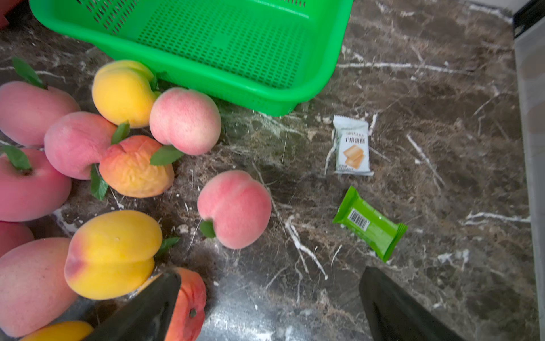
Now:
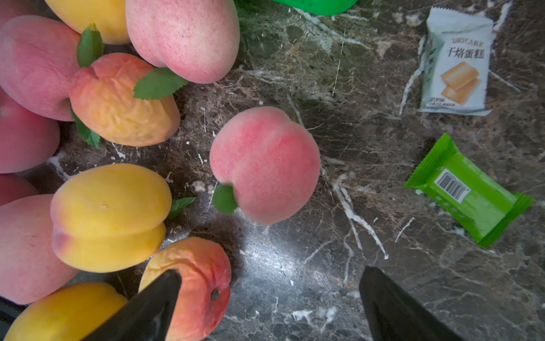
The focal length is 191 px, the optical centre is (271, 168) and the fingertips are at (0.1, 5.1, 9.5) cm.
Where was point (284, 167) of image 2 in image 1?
[246, 206]
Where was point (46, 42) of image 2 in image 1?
[90, 129]
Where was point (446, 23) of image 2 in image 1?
[343, 123]
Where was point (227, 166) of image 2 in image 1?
[209, 207]
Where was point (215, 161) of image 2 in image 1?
[201, 204]
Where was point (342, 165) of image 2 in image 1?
[291, 208]
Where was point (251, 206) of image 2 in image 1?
[224, 232]
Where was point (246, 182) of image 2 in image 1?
[221, 216]
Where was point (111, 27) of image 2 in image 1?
[135, 120]
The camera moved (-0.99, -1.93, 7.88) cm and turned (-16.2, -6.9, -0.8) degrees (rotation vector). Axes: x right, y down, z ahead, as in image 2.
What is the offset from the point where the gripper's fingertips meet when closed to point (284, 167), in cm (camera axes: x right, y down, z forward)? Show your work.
In image 1: (246, 206)
Lens distortion: small, but non-square pixels can throw off triangulation
Depth by eye ~ 11.9 cm
Right of the camera = (x - centre x) * depth / focal length = (284 - 271) * 11.9 / 191 = 0.8 cm
Down from the camera = (y - centre y) * depth / focal length = (167 - 168) * 11.9 / 191 = -0.1 cm
From the fingertips = (right, down, depth) - fingertips = (0.8, -0.1, 11.9) - (0.1, 5.1, 9.5) = (0.7, -5.2, 2.4) cm
Between the fingers? no
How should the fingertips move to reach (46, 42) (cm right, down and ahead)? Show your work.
In image 1: (90, 129)
Lens distortion: small
With the camera's turn undone = (90, 129) rotated by (16.2, 6.9, 0.8) degrees = (115, 73)
Parallax in x = 115 - 46 = 69 px
Pixels from centre = 115 - 271 = -156 px
Depth = (focal length * move right - pixels from centre * move ahead) / parallax = (191 * (-0.99) - (-156) * 7.88) / 69 = (-189.09 - (-1229.28)) / 69 = 1040.19 / 69 = 15.1 cm
Right of the camera ~ -17.8 cm
Down from the camera ~ -9.3 cm
From the fingertips = (right, down, depth) - fingertips = (-17.8, -9.3, 15.1) - (0.1, 5.1, 9.5) = (-17.9, -14.4, 5.6) cm
Between the fingers? no
